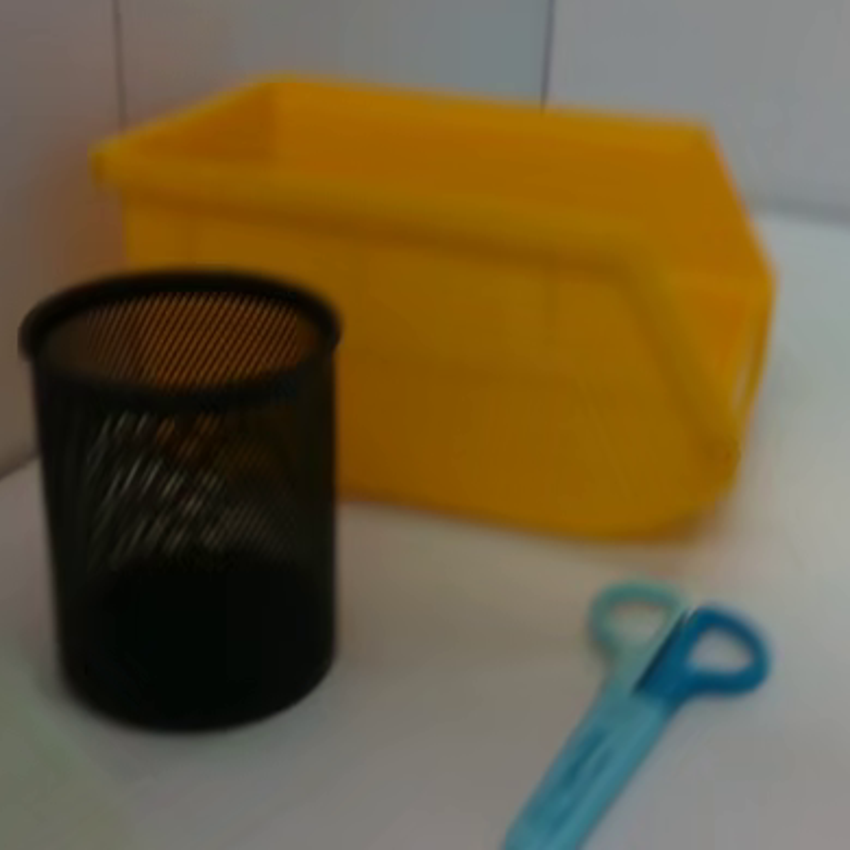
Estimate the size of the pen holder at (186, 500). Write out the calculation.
Real size ≈ 12.7 cm
Opposite edges: (179, 271), (179, 731)
Size in the image = 731 - 271 = 460 px
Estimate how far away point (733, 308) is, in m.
0.501
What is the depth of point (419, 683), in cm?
37.6
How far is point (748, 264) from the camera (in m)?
0.513
